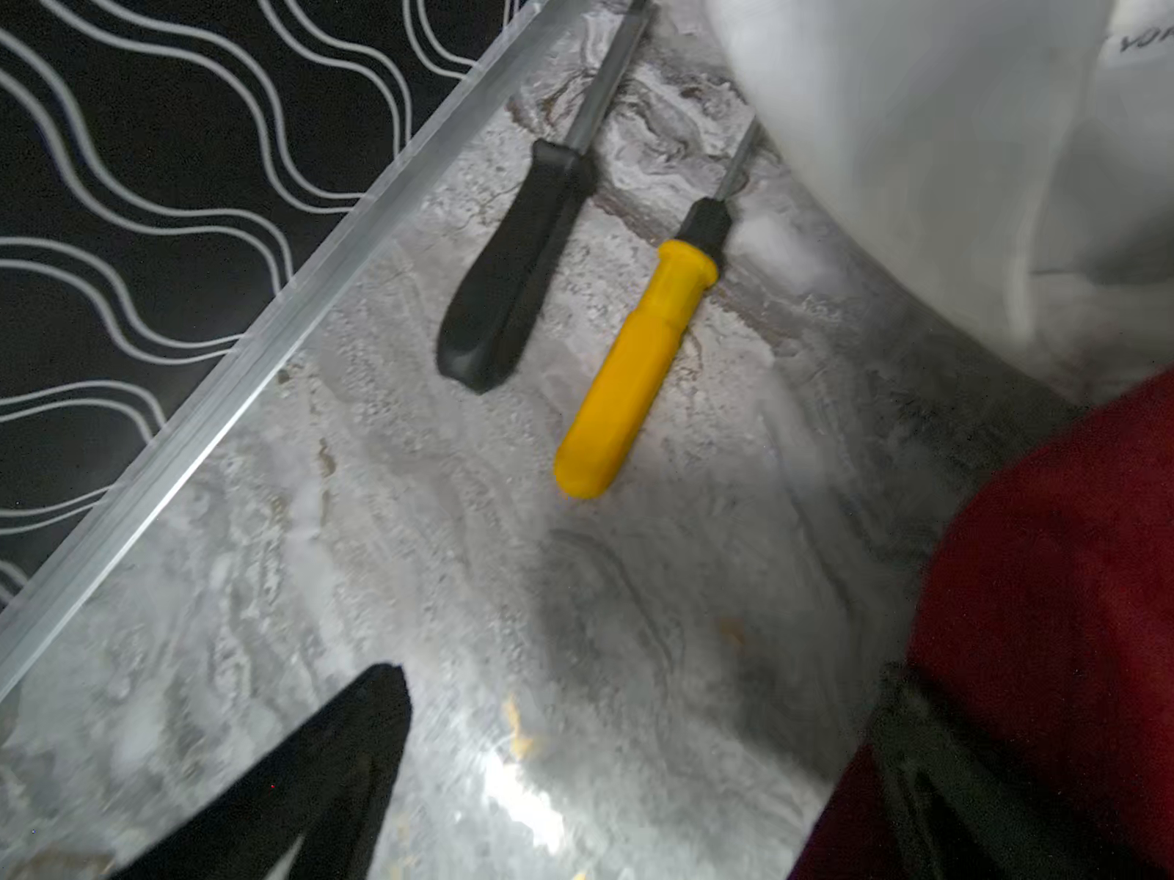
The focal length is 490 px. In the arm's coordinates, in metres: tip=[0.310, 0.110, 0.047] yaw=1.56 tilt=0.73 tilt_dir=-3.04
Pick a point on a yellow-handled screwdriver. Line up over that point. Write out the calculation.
Yellow-handled screwdriver: at (635, 367)
Spot straight below the gripper: (655, 653)
Gap right in the image ≈ -0.003 m
Gap up in the image ≈ 0.073 m
Image right, in the arm's axes = (cos(yaw), sin(yaw)) = (cos(1.56), sin(1.56)) = (0.011, 1.000)
Image up, in the arm's axes = (-sin(yaw), cos(yaw)) = (-1.000, 0.011)
Move = gap right · image right + gap up · image up = -0.003 · (0.011, 1.000) + 0.073 · (-1.000, 0.011) = (-0.073, -0.002) m
Target = tip + move = (0.310, 0.110) + (-0.073, -0.002) = (0.237, 0.108) m
Length of the move = √((-0.073)² + (-0.002)²) = 0.073 m
Lined up already (within 0.02 m)? 0.073 ≥ 0.02, so no
